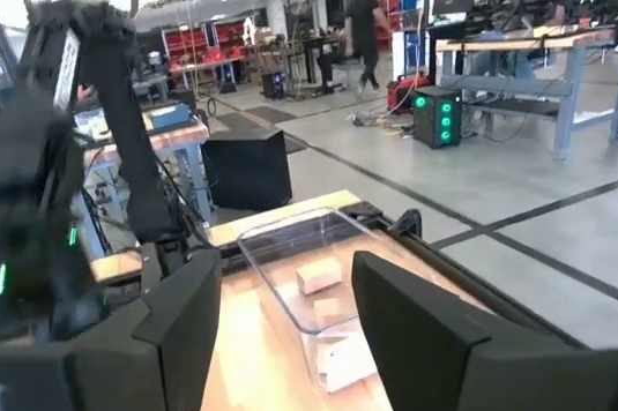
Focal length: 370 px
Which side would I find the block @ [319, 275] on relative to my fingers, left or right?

right

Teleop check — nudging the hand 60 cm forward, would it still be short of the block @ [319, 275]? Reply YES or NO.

NO

